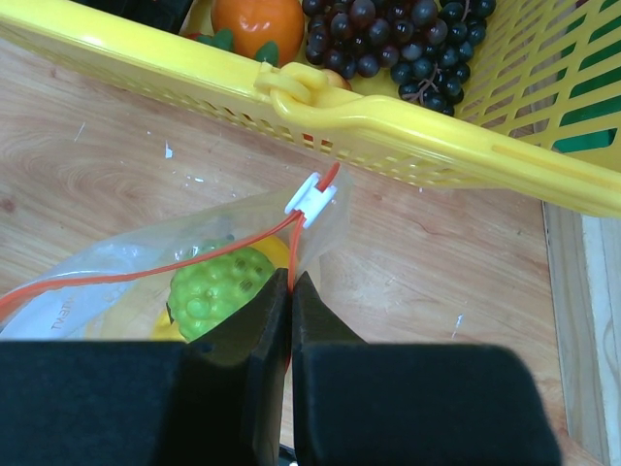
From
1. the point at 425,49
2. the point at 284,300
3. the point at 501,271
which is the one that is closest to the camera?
the point at 284,300

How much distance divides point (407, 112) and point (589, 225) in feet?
0.911

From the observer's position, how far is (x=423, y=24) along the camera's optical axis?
12.01 inches

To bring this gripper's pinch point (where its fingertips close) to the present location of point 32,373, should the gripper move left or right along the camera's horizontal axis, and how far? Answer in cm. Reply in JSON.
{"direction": "left", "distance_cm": 1.7}

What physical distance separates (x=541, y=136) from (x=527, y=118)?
1.03 inches

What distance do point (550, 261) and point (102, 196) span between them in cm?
44.7

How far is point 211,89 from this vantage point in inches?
5.62

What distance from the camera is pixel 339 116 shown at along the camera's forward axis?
0.429ft

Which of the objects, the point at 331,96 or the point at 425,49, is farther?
the point at 425,49

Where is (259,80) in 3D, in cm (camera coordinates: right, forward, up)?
(-1.7, 13.2, 5.3)

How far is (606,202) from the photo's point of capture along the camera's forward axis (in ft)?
0.430

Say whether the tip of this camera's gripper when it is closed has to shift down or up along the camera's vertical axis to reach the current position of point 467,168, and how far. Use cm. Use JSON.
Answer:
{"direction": "up", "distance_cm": 4.3}

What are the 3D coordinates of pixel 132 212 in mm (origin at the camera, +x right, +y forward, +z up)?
(-175, 375, 18)

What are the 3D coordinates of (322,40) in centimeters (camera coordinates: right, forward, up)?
(1.3, 31.7, 16.1)

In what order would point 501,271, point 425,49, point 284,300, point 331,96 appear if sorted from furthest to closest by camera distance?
point 501,271 > point 425,49 > point 331,96 > point 284,300

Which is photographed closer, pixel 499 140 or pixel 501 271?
pixel 499 140

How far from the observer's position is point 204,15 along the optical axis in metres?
0.369

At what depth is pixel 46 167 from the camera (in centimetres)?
37.8

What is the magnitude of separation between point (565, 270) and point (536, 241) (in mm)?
38

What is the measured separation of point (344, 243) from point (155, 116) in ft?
0.746

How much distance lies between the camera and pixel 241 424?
59 millimetres

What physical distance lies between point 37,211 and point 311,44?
12.42 inches

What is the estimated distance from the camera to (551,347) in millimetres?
365

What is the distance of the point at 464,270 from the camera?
1.207 ft

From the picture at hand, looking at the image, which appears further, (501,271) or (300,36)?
(501,271)

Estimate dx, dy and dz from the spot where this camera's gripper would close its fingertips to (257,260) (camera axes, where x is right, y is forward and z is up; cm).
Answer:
(-2.6, 9.7, 0.0)

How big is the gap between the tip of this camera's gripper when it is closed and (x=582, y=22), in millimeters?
221
